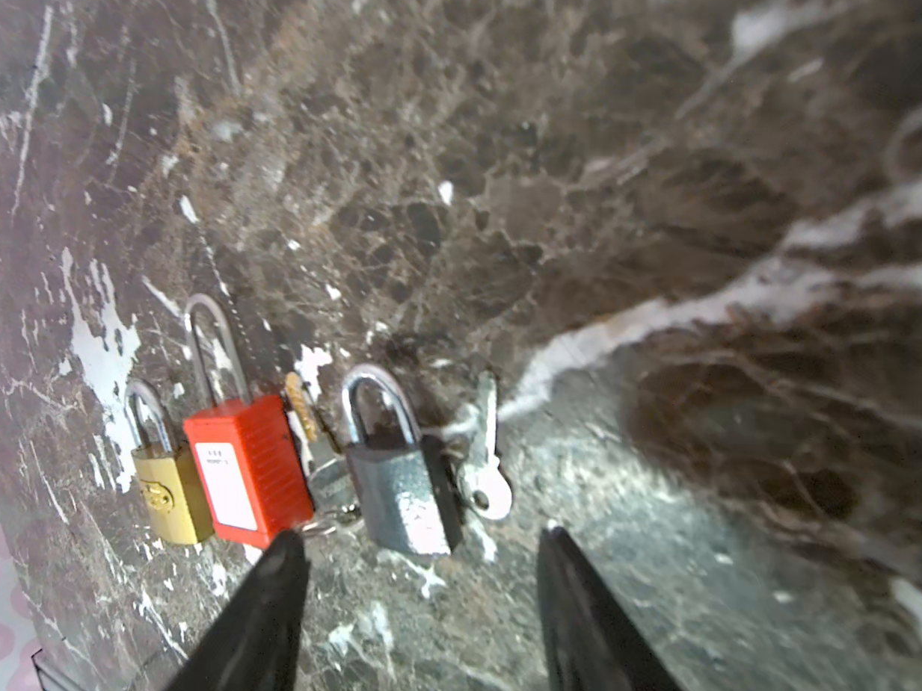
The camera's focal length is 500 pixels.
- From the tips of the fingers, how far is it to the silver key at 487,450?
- Roughly 4 centimeters
